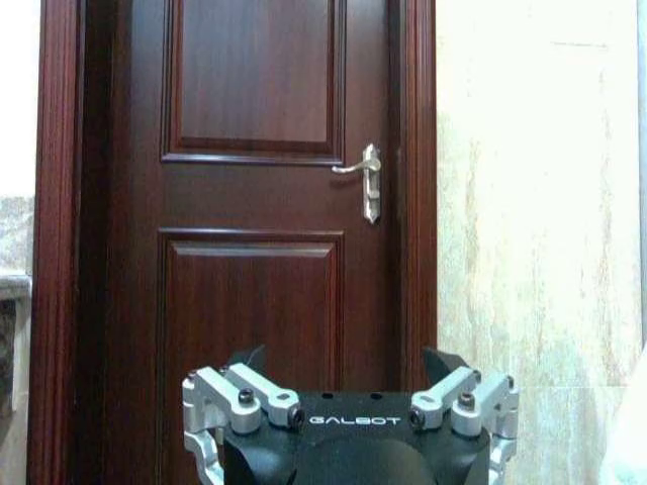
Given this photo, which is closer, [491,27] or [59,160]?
[59,160]

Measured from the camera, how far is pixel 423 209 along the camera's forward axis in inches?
28.90

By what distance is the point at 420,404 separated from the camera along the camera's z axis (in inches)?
5.30

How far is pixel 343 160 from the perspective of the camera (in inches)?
33.34

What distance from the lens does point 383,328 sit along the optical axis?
2.754 ft

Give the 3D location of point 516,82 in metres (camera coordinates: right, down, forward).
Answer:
(0.440, -0.290, 0.780)

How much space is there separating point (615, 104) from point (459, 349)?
1.925 ft

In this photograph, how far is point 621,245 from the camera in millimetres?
784

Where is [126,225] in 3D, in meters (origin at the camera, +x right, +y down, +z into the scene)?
(-0.493, -0.036, 0.796)

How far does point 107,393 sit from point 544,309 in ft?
3.408

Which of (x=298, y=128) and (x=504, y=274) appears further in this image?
(x=298, y=128)

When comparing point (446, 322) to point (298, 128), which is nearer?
point (446, 322)

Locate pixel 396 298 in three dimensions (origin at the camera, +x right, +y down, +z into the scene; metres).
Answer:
(0.157, 0.093, 0.777)

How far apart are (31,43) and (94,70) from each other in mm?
114

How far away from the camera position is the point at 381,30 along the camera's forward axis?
2.860 feet

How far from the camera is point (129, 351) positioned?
0.791m

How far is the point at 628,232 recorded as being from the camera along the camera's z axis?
0.787 metres

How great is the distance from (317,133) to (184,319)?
0.480m

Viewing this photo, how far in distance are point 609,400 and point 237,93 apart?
1.046 meters

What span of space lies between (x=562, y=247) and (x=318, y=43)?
70.2cm

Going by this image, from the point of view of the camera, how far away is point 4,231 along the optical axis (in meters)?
0.669
